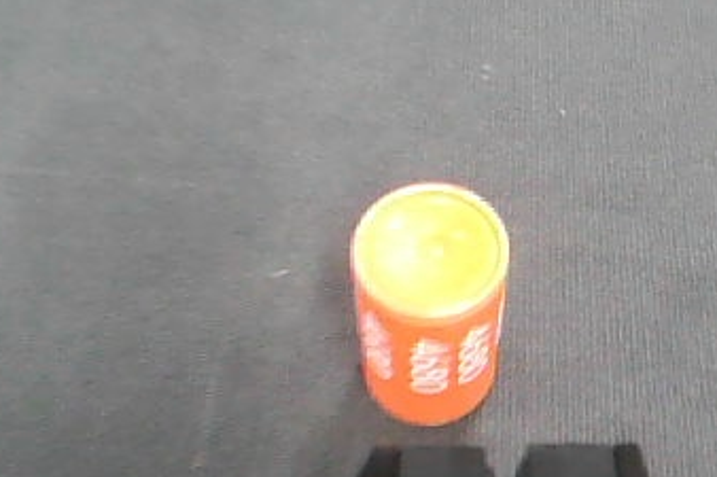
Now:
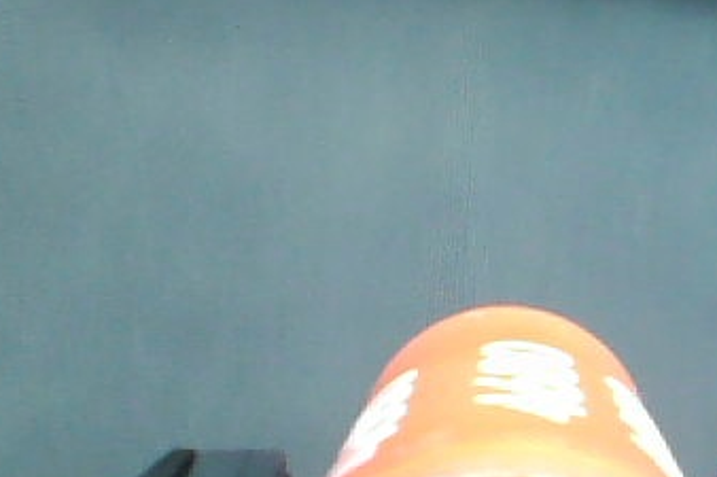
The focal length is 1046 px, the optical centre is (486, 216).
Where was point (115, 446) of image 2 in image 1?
[169, 170]
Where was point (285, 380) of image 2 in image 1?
[335, 95]
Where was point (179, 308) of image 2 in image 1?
[217, 23]
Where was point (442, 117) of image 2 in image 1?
out of view
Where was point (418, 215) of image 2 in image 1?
out of view
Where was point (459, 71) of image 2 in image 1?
out of view
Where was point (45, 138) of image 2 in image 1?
out of view
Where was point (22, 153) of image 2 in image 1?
out of view
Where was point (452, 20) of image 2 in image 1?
out of view
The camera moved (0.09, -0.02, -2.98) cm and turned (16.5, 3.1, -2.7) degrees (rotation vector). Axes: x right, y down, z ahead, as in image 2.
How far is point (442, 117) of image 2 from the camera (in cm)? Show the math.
In image 1: out of view, so can't triangulate
Depth by eye ~ 61.8 cm
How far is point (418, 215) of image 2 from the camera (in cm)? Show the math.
In image 1: out of view, so can't triangulate
Depth by eye ~ 54.6 cm
